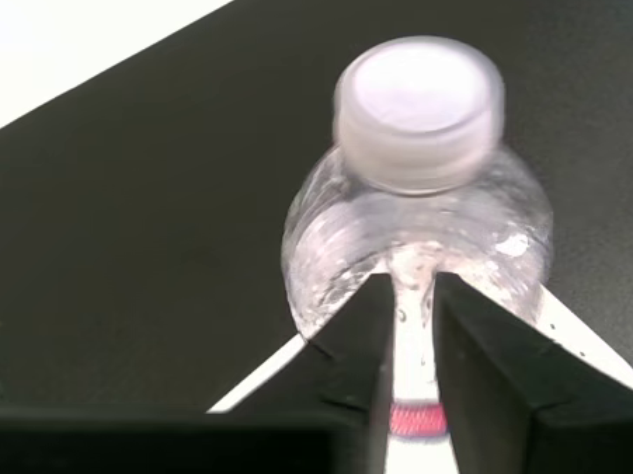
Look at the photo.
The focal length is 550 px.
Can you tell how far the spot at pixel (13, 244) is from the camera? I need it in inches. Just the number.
14.4

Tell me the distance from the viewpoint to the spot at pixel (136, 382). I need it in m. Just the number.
0.317

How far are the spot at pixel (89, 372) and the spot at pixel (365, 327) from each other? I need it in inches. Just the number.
11.2

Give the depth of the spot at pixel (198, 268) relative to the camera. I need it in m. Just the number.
0.342

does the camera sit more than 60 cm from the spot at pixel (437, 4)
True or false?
false

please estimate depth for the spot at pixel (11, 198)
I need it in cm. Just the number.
38.0

